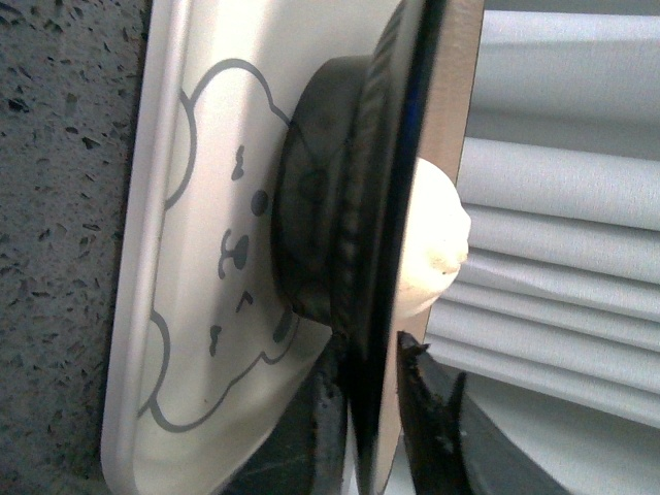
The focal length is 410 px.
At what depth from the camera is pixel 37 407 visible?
0.08m

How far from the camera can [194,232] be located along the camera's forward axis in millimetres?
109

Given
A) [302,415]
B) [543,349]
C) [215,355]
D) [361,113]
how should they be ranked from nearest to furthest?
1. [302,415]
2. [361,113]
3. [215,355]
4. [543,349]

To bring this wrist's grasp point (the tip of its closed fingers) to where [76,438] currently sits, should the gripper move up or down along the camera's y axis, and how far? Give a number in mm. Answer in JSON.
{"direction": "down", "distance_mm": 20}

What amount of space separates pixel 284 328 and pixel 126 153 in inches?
4.07

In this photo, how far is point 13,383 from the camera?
0.08m

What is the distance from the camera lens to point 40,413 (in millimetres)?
83

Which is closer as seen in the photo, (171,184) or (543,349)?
(171,184)

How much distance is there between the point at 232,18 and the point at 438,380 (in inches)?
4.02

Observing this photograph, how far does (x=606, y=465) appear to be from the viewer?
32.8cm

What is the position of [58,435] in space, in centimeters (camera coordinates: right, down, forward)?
(-5.9, 4.0, 8.8)

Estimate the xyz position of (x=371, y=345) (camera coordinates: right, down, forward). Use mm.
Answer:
(8, 18, 79)

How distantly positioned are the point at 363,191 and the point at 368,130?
0.01 meters

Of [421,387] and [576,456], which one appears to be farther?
[576,456]

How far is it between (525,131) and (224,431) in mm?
349

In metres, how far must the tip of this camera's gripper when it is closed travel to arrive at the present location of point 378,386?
0.02

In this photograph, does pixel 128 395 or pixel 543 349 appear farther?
pixel 543 349

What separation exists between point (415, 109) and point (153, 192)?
5.5cm

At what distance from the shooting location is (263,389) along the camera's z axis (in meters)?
0.17

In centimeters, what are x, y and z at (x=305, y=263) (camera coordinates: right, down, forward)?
(-0.8, 0.4, 13.5)

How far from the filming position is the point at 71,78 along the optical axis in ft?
0.25

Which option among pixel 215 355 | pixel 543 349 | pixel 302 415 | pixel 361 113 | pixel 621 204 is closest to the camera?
pixel 302 415

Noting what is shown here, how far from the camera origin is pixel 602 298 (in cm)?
30.8

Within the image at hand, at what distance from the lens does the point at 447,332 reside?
0.37 meters

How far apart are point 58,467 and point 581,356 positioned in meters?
0.35

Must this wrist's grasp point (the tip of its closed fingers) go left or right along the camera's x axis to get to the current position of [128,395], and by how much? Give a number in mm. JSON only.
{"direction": "left", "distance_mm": 51}

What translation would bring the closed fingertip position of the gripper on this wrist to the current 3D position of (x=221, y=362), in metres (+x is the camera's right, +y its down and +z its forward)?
(-0.043, 0.013, 0.033)
